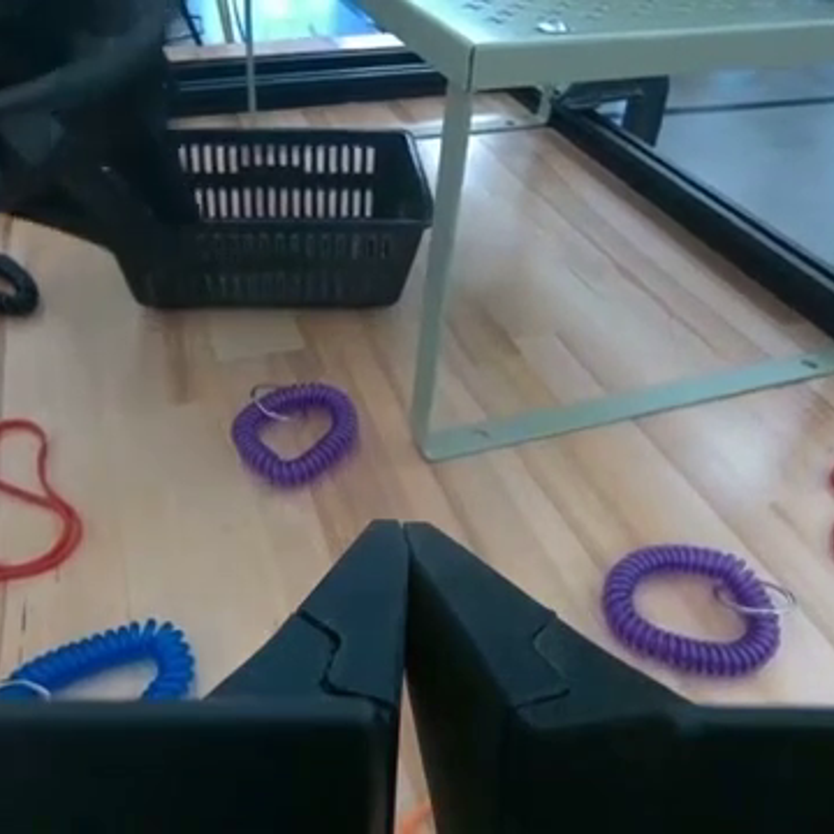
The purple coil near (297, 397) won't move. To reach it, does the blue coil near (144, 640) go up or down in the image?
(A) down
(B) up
B
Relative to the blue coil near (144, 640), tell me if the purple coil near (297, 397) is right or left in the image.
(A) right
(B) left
A
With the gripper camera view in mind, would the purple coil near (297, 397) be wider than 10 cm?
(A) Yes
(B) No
B
